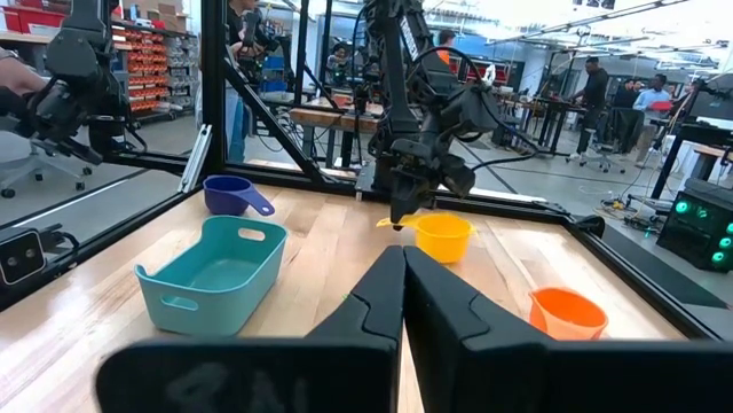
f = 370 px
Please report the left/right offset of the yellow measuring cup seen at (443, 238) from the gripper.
9.8cm right.
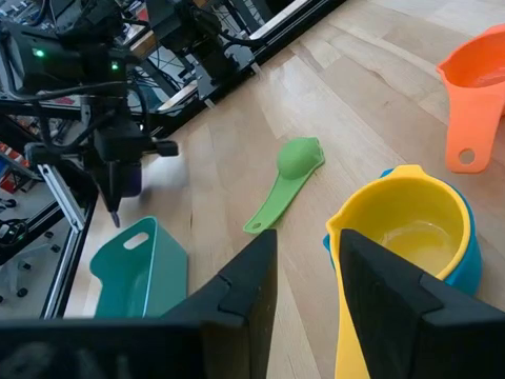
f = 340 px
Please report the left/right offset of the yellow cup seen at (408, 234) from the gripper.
7.7cm right.
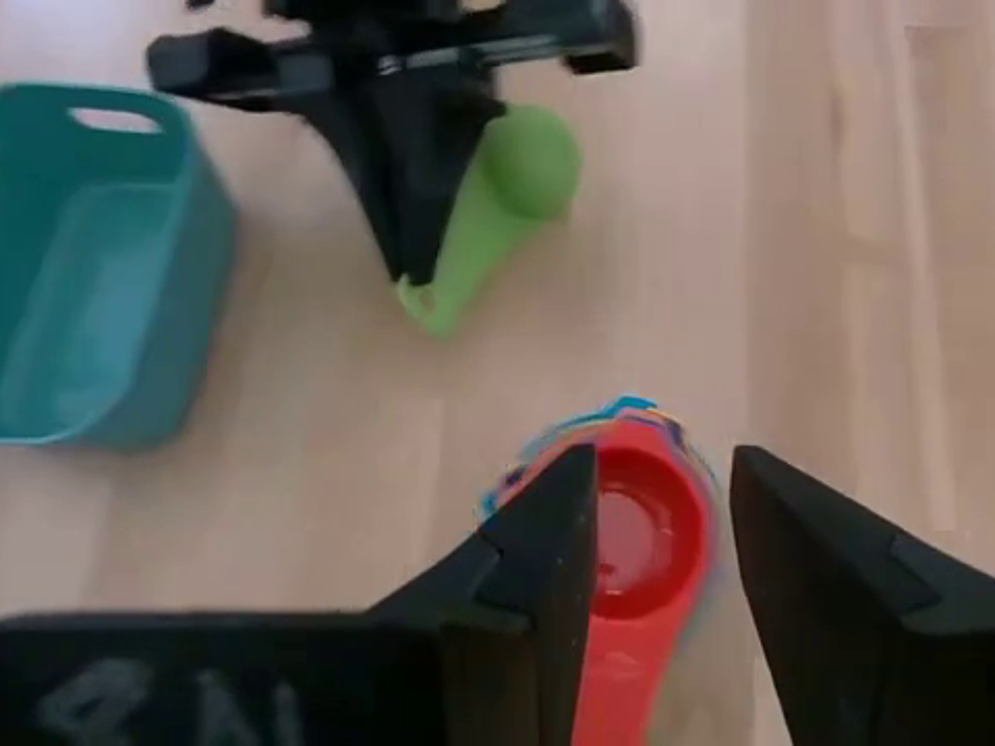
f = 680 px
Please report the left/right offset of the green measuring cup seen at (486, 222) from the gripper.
6.5cm left.
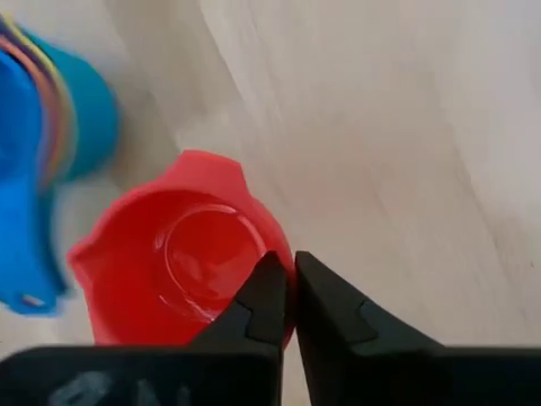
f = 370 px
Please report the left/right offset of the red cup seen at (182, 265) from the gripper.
3.4cm left.
